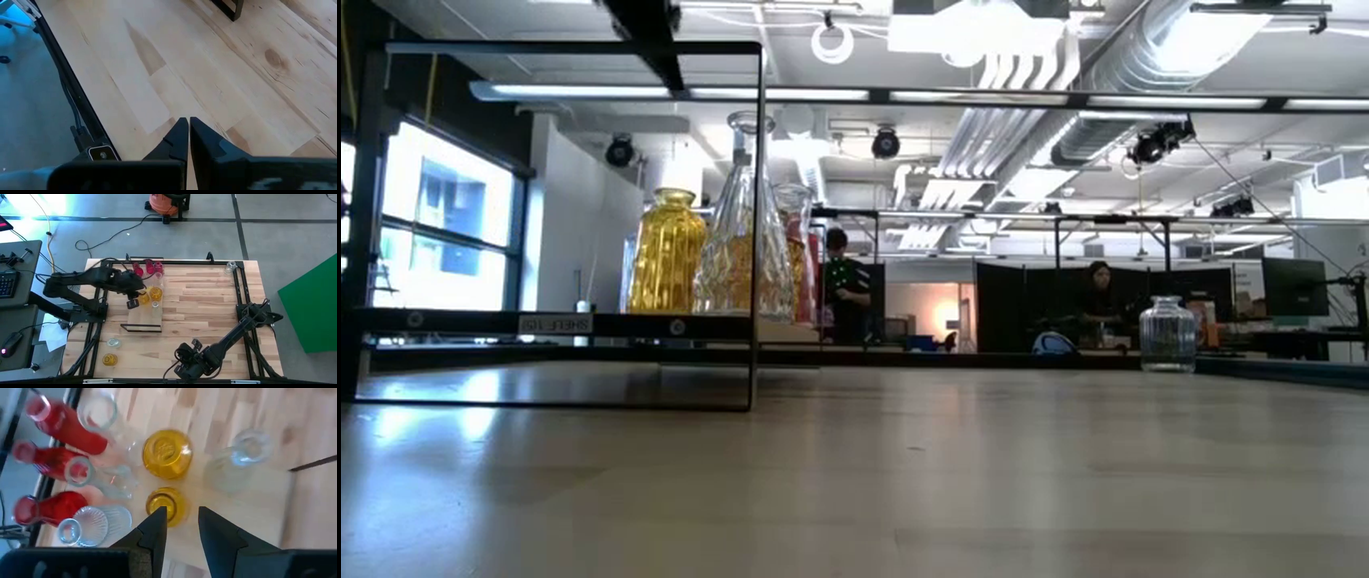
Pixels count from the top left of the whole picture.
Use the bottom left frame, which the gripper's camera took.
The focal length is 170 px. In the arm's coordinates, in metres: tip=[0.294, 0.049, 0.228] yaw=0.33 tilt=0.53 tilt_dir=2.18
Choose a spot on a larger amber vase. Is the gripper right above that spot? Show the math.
Larger amber vase: at (168, 453)
Spot straight below the gripper: (195, 512)
Offset right in the image ≈ -0.027 m
Offset up in the image ≈ 0.075 m
Image right, in the arm's axes = (cos(yaw), sin(yaw)) = (cos(0.33), sin(0.33)) = (0.946, 0.324)
Image up, in the arm's axes = (-sin(yaw), cos(yaw)) = (-0.324, 0.946)
Move = offset right × image right + offset up × image up = -0.027 × (0.946, 0.324) + 0.075 × (-0.324, 0.946) = (-0.050, 0.062) m
Goal = tip + move = (0.294, 0.049) + (-0.050, 0.062) = (0.244, 0.111) m
Distance to move = √((-0.050)² + 0.062²) = 0.080 m
Lined up (within 0.02 m)? 0.080 ≥ 0.02, so no
